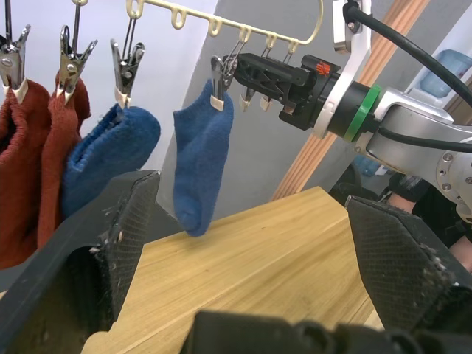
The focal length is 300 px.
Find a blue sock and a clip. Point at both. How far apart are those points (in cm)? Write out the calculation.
Blue sock: pixel (202, 127), depth ≈ 31.0 cm
Clip: pixel (72, 62), depth ≈ 19.6 cm
Difference in the image plane ≈ 7.9 cm
Depth difference = 31.0 - 19.6 = 11.4 cm
Total distance = sqrt(difference in the image plane^2 + depth difference^2) = sqrt(7.9^2 + 11.4^2) = 13.9 cm
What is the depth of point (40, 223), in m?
0.234
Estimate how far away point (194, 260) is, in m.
0.417
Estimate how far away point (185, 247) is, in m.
0.434
